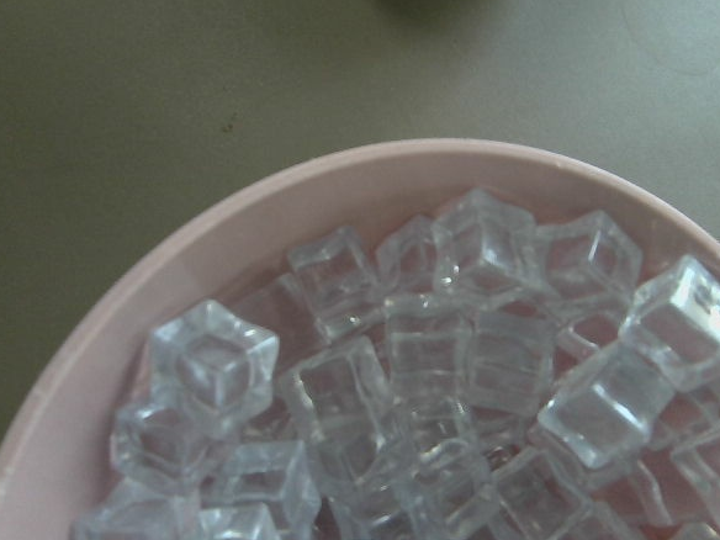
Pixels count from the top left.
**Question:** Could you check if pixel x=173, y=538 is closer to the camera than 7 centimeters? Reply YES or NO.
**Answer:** NO

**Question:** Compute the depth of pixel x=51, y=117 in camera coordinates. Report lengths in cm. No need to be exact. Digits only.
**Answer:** 21

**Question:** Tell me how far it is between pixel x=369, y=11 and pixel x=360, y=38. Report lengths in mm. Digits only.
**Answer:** 14

